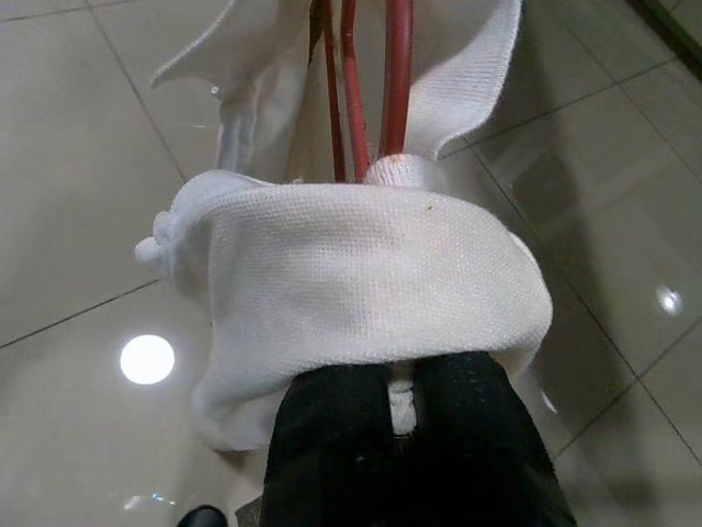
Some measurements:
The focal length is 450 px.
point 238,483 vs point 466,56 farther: Point 238,483.
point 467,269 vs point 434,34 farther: Point 434,34.
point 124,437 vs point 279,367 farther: Point 124,437.
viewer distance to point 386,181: 0.08 metres.
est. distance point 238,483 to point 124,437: 0.17 metres.
